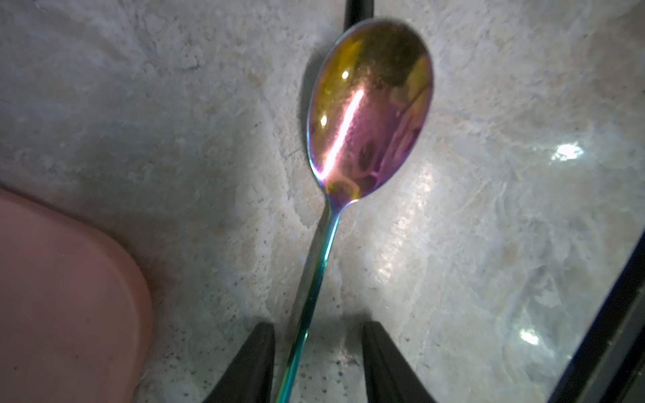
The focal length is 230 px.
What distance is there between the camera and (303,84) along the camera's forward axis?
0.09m

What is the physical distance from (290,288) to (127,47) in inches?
4.42

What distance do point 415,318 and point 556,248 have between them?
7.0 cm

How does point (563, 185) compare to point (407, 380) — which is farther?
point (563, 185)

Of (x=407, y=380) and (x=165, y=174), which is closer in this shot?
(x=407, y=380)

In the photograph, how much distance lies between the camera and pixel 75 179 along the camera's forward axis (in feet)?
0.30

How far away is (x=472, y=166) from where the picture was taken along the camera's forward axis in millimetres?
96

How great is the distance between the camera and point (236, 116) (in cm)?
9.1

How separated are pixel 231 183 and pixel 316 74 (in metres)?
0.05

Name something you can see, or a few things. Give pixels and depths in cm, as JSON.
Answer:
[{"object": "iridescent spoon", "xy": [370, 115], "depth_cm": 8.2}]

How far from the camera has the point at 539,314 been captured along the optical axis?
103 millimetres

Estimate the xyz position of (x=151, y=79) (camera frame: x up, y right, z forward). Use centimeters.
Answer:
(4.6, -6.7, 9.0)

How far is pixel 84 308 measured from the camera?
96mm

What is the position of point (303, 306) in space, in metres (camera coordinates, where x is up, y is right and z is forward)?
(-0.043, -0.007, 0.100)

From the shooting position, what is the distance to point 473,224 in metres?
0.10

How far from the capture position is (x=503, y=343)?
104 millimetres

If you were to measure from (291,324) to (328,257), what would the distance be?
3.4cm
